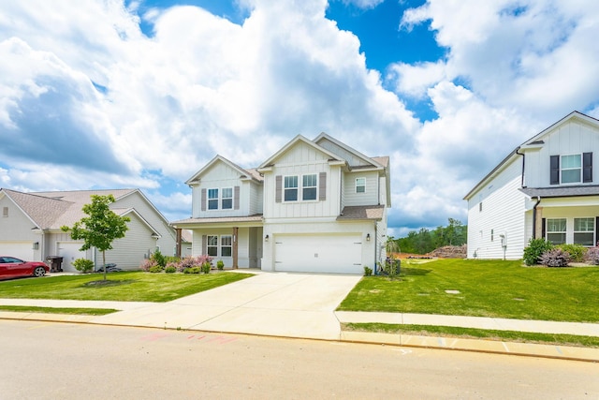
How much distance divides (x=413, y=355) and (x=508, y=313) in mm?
4360

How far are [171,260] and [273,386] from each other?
18.5 m

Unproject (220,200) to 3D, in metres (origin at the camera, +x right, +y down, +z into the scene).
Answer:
(-5.27, 0.00, 23.20)

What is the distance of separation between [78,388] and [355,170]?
17145 mm

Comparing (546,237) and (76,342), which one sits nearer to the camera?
(76,342)

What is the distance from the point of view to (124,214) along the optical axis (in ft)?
81.4

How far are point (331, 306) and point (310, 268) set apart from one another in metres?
9.00

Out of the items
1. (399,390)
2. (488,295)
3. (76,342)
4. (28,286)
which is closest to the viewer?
(399,390)

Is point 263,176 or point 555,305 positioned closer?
point 555,305

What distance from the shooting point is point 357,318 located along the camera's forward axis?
8625 millimetres

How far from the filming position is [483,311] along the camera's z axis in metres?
9.16

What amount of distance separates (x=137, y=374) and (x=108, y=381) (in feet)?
1.32

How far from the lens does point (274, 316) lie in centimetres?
924

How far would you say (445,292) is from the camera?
39.0ft

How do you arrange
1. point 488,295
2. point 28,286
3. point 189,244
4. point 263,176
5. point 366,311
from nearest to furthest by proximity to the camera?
1. point 366,311
2. point 488,295
3. point 28,286
4. point 263,176
5. point 189,244

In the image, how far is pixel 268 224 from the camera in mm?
20266

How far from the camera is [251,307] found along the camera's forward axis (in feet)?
34.0

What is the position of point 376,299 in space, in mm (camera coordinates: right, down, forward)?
(2439, 3133, 11000)

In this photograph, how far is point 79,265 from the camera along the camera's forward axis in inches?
878

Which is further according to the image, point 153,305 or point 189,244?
point 189,244

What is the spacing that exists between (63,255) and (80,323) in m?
18.3

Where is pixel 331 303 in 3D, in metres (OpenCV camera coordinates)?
(1.00, 3.21, 10.75)

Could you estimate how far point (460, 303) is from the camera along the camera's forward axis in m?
10.0
